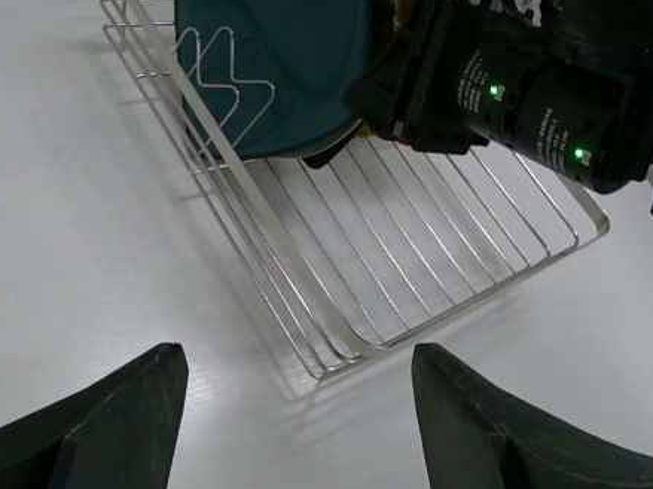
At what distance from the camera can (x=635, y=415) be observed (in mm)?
553

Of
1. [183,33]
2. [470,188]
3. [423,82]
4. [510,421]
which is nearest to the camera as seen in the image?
[510,421]

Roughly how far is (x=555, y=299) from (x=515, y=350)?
97 millimetres

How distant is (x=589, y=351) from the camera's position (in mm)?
575

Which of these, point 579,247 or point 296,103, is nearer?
point 296,103

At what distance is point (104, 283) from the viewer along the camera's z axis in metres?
0.410

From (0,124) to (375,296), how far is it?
1.077ft

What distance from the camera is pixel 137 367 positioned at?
120 mm

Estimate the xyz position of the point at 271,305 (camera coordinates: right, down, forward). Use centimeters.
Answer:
(-4.3, 4.8, 45.6)

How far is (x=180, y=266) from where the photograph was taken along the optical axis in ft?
1.453

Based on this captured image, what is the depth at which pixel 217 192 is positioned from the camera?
0.461m

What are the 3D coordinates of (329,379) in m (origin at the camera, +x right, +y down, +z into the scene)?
(0.002, 0.104, 0.440)

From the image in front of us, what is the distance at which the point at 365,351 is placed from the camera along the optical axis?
0.348m

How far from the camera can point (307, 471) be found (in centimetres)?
39.2

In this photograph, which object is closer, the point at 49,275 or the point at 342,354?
the point at 49,275

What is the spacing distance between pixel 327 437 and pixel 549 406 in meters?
0.225

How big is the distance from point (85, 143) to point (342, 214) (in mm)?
227

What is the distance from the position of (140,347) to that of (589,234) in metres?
0.531

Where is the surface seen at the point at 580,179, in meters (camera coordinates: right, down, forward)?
(0.118, -0.030, 0.274)

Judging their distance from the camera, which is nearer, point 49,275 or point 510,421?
point 510,421

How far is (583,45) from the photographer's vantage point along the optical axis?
24.6cm

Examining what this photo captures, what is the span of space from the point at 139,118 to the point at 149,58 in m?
0.078

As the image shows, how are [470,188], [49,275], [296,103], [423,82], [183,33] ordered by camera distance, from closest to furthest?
[423,82]
[49,275]
[296,103]
[183,33]
[470,188]
